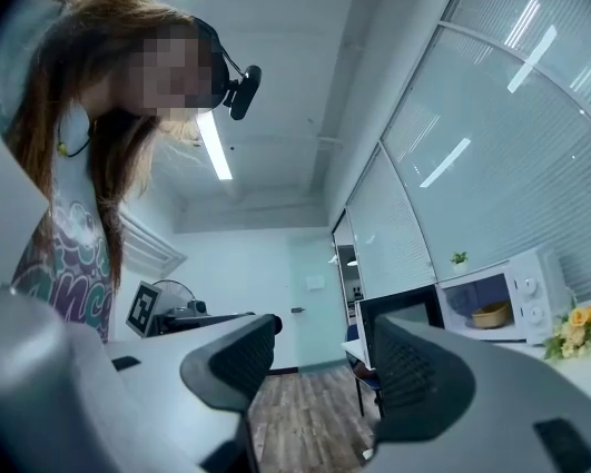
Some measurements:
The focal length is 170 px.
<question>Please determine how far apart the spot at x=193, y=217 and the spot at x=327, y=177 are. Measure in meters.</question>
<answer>2.76</answer>
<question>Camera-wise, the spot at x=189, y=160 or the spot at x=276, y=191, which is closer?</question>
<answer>spot at x=189, y=160</answer>
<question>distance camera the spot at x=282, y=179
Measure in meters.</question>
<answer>3.19</answer>
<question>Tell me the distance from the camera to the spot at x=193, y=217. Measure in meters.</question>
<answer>3.21</answer>
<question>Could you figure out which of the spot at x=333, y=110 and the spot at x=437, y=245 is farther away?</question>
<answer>spot at x=333, y=110</answer>
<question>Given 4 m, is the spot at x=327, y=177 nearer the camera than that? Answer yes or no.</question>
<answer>yes</answer>
